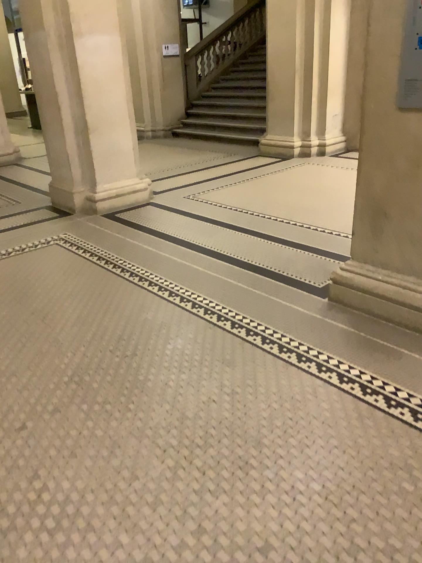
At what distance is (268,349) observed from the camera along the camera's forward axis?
2.57 m

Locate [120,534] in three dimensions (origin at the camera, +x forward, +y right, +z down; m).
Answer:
(1.59, -0.30, 0.88)

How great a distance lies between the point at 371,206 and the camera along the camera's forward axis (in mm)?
2713

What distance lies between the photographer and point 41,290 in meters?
3.42

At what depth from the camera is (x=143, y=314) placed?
3.00 meters

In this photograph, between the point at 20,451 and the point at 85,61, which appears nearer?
the point at 20,451

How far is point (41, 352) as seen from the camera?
2678mm

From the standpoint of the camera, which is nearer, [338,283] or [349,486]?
[349,486]

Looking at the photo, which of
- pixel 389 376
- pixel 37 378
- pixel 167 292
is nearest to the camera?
pixel 389 376

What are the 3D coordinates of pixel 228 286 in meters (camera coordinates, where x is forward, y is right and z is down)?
(3.31, 0.13, 0.07)

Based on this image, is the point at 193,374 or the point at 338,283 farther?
the point at 338,283

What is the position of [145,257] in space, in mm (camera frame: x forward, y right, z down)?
(3898, -541, -150)

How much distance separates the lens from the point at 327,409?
83.0 inches

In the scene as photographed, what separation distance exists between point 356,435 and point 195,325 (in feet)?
3.90

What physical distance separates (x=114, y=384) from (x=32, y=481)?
629mm

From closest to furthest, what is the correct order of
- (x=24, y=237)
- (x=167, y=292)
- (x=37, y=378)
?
(x=37, y=378) → (x=167, y=292) → (x=24, y=237)

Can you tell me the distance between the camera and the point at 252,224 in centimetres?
451

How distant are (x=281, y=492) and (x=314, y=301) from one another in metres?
1.50

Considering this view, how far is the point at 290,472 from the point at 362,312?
1360mm

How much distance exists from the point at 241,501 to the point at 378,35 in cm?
223

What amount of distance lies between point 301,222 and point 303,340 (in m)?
2.05

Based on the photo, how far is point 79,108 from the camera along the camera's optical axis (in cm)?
482

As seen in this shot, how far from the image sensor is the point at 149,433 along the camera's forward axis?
6.66 ft
